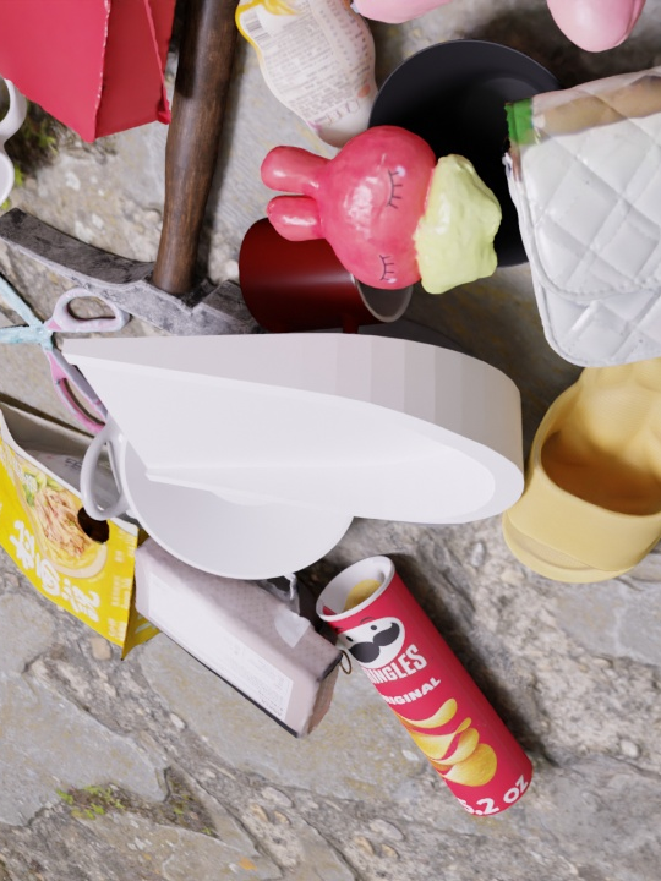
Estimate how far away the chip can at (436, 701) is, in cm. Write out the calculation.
Edges: (341, 571), (515, 802)
True size parallel to the image plane ≈ 22.9 cm
Apparent size = √((515 - 341)² + (802 - 571)²) = 289 px
Focal length ≈ 1120 px
Distance from the camera = focal length · true size / apparent size = 1120 · 22.9 / 289 = 88.7 cm
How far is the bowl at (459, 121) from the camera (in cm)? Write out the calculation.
Edges: (376, 98), (526, 260)
True size parallel to the image plane ≈ 11.8 cm
Apparent size = √((526 - 376)² + (260 - 98)²) = 221 px
Distance from the camera = focal length · true size / apparent size = 1120 · 11.8 / 221 = 59.8 cm
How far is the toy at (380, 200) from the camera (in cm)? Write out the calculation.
Edges: (266, 212), (501, 212)
True size parallel to the image plane ≈ 12.5 cm
Apparent size = 501 - 266 = 235 px
Distance from the camera = focal length · true size / apparent size = 1120 · 12.5 / 235 = 59.6 cm
